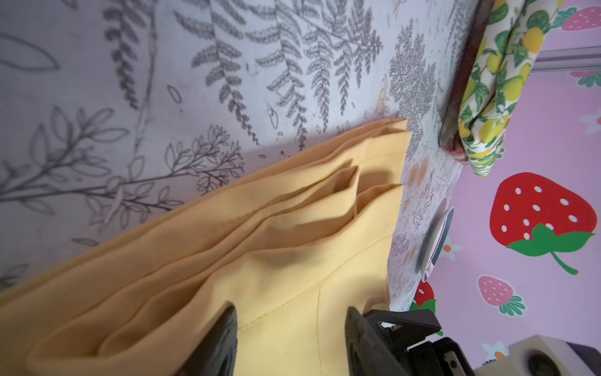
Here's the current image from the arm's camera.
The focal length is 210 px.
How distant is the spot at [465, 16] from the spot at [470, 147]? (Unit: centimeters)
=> Approx. 13.3 cm
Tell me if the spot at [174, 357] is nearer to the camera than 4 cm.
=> No
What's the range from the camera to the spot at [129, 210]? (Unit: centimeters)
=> Approx. 6.5 cm
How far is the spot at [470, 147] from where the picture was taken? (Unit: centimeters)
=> Approx. 24.6 cm
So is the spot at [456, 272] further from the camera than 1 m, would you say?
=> No
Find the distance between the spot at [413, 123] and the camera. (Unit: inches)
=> Approx. 8.4 in
